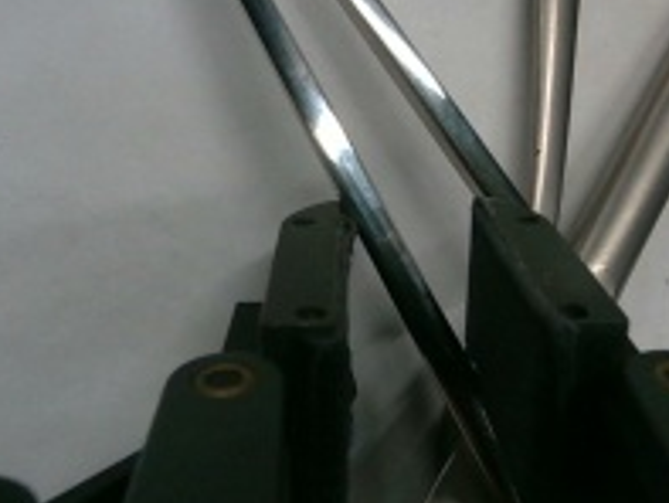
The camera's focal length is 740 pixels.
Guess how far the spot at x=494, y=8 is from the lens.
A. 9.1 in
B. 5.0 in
B
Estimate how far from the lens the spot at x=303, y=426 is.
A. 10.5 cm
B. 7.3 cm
B
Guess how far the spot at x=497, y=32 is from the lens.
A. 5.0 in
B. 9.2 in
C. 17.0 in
A
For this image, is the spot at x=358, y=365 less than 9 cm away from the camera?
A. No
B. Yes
A
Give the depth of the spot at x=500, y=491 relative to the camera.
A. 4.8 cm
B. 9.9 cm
B
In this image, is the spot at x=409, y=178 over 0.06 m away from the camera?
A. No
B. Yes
B
